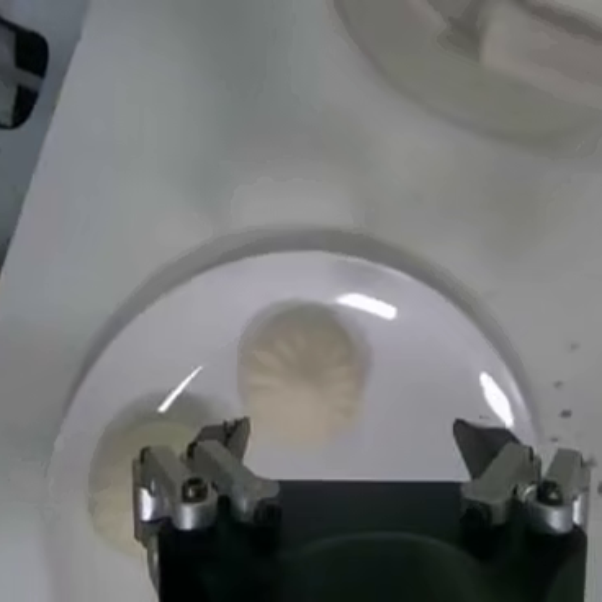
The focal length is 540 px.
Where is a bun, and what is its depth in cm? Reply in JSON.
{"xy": [305, 368], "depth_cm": 36.4}
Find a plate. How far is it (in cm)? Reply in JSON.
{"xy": [455, 354], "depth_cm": 36.9}
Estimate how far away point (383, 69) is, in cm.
40.5
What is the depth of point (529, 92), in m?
0.42
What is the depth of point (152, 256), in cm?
36.4
